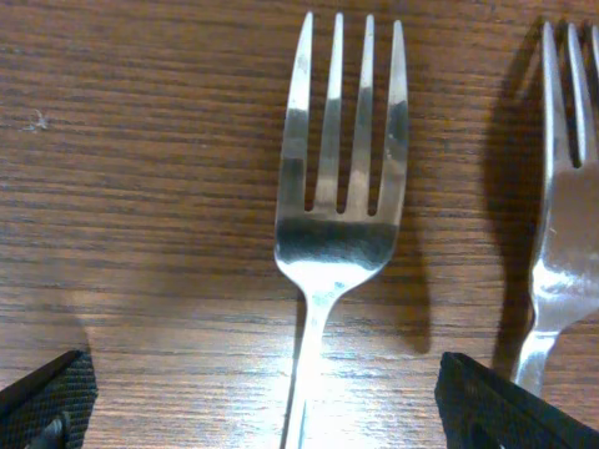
<question>If a tape measure were stretched from the metal handle at column 540, row 341 to the fork at column 335, row 247, which way would it unroll in the image, left or right?</question>
<answer>Left</answer>
<question>Would the metal handle at column 540, row 341 survive a crop that discards everything to the left of the gripper?</question>
<answer>Yes</answer>
<question>Viewed upside down, would the metal handle at column 540, row 341 look lower in the photo than the fork at column 335, row 247?</question>
<answer>No</answer>
